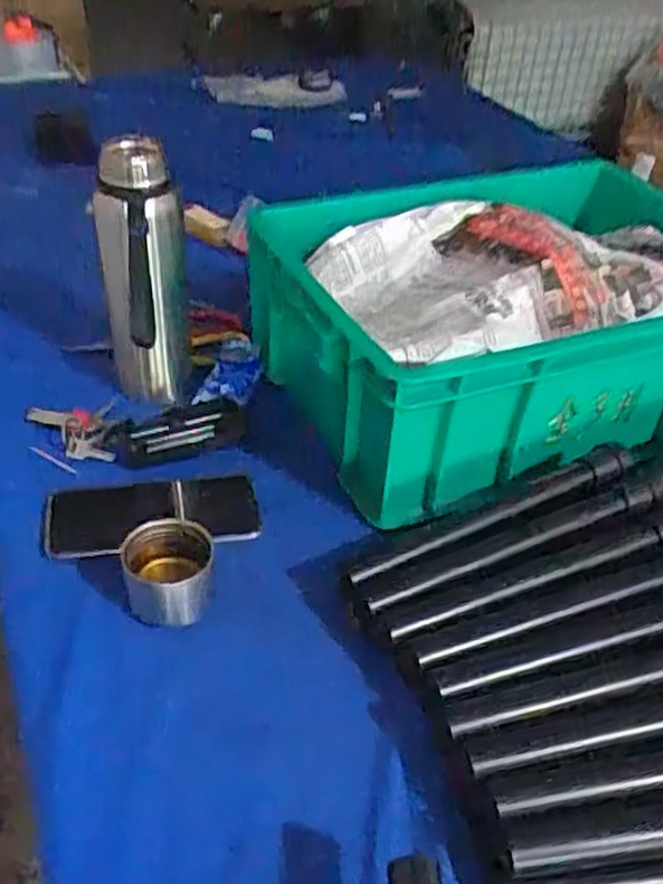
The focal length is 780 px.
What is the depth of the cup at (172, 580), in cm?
54.4
